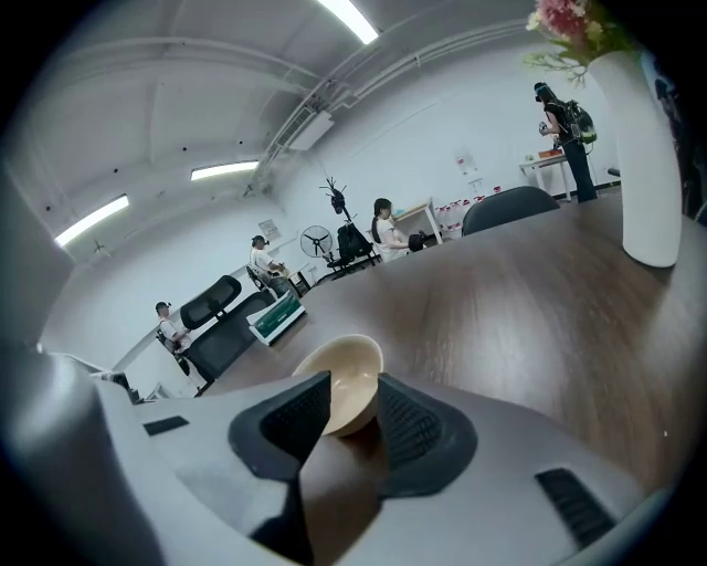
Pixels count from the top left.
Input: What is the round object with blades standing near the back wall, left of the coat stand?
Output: It's an electric fan.
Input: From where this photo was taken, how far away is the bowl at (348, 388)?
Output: 0.18 m.
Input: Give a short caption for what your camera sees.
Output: Gripper at a wooden table in a busy workroom
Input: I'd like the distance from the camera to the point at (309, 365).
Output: 0.19 m.
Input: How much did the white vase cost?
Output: I can't tell what the vase cost from a photo.
